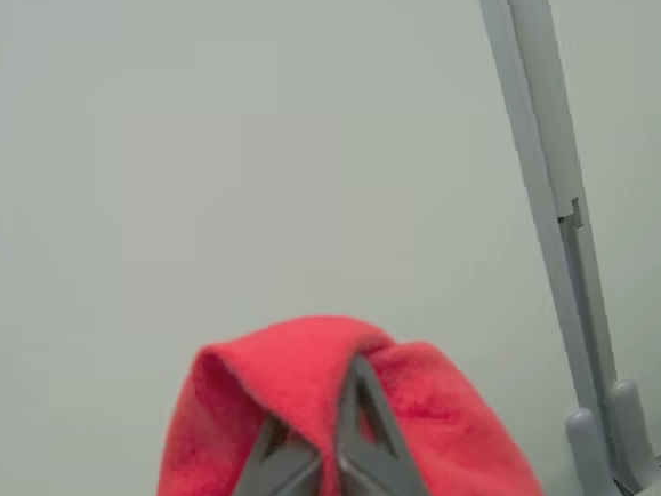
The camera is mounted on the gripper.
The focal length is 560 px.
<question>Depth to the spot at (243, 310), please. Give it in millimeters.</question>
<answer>527 millimeters</answer>
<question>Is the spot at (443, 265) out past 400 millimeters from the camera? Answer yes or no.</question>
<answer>Yes</answer>
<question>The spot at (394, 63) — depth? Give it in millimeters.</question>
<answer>527 millimeters</answer>
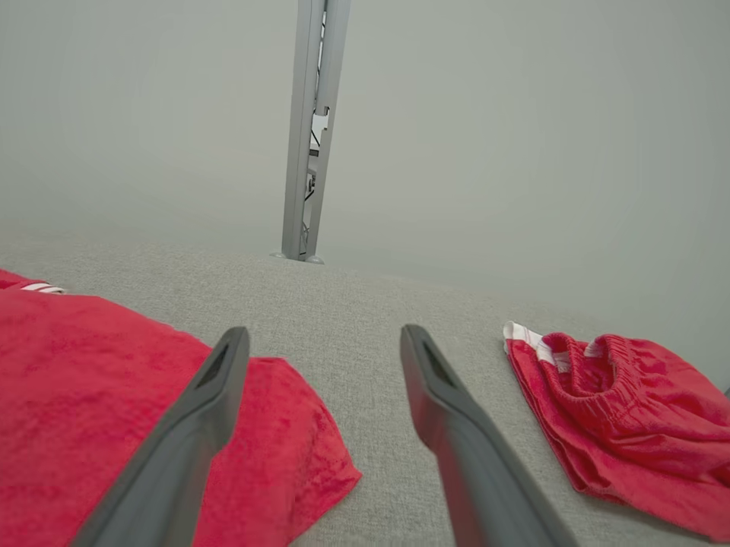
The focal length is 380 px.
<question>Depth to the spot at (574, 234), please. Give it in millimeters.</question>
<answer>714 millimeters</answer>
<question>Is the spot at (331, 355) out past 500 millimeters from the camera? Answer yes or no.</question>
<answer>No</answer>
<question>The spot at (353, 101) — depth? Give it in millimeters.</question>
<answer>617 millimeters</answer>
